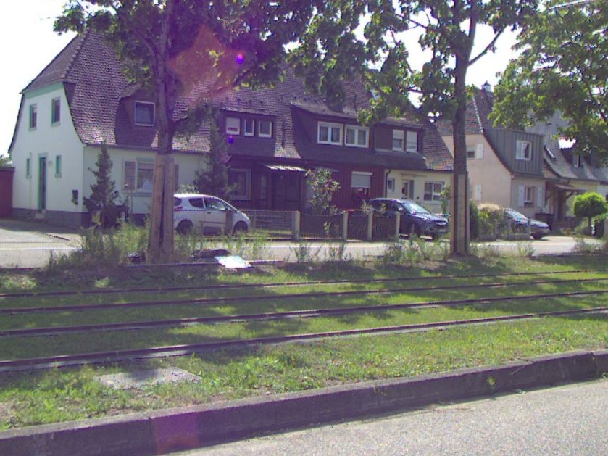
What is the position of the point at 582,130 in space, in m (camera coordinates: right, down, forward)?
(10.11, -3.43, 27.53)

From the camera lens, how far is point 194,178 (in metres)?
30.2

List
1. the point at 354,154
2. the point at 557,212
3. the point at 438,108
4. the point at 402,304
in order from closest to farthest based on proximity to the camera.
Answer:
the point at 402,304 → the point at 438,108 → the point at 354,154 → the point at 557,212

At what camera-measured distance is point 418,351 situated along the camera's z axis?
7487 millimetres

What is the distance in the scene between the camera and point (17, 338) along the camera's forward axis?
7446mm

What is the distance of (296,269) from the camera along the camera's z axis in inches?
618

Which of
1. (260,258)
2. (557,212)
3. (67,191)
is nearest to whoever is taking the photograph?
(260,258)

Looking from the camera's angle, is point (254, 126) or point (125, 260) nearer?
point (125, 260)

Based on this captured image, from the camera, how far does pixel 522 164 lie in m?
48.6

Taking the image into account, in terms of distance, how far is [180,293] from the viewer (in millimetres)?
11356

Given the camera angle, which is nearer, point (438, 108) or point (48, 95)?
point (438, 108)

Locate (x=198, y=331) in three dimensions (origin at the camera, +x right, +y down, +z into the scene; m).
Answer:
(-1.26, 1.18, 8.33)

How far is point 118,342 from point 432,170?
119ft

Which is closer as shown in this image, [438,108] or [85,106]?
[438,108]

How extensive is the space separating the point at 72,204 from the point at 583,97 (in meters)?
20.3

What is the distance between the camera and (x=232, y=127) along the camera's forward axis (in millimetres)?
33928

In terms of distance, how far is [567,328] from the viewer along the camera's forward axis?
9.38 meters

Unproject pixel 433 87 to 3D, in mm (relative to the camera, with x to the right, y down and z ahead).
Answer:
(3817, -4039, 21911)

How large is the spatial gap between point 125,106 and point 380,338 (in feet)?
80.1

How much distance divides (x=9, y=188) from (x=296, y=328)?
3012 centimetres

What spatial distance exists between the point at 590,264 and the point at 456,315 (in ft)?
40.3

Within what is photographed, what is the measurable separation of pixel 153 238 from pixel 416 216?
1894 cm

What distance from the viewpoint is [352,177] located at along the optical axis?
38.1 metres
